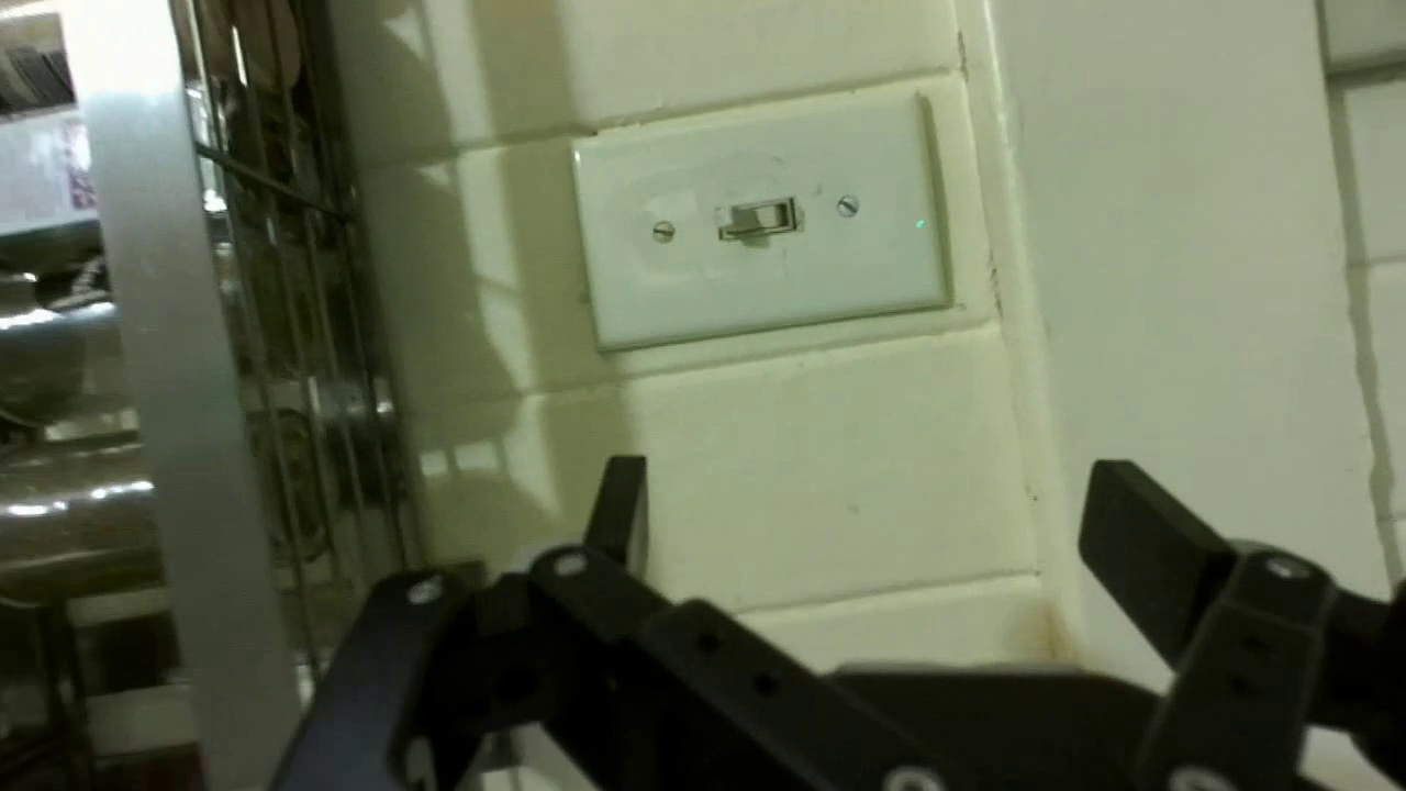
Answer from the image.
The estimated length of the switch is 119 mm.
The breadth of the switch is about 74 mm.
